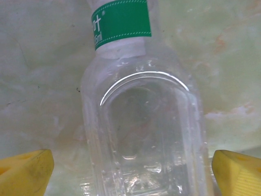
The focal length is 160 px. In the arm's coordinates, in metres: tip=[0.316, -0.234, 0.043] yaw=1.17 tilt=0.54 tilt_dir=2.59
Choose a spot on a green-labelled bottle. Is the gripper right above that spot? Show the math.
Green-labelled bottle: at (142, 135)
Spot straight below the gripper: (129, 137)
Error right in the picture ≈ 0.010 m
Error up in the picture ≈ 0.002 m
Picture right, in the arm's axes = (cos(yaw), sin(yaw)) = (cos(1.17), sin(1.17)) = (0.390, 0.921)
Picture up, in the arm's axes = (-sin(yaw), cos(yaw)) = (-0.921, 0.390)
Move = error right × picture right + error up × picture up = 0.010 × (0.390, 0.921) + 0.002 × (-0.921, 0.390) = (0.002, 0.010) m
New position = tip + move = (0.316, -0.234) + (0.002, 0.010) = (0.318, -0.224) m
Distance to move = √(0.002² + 0.010²) = 0.010 m
Lined up (within 0.02 m)? 0.010 < 0.02, so yes
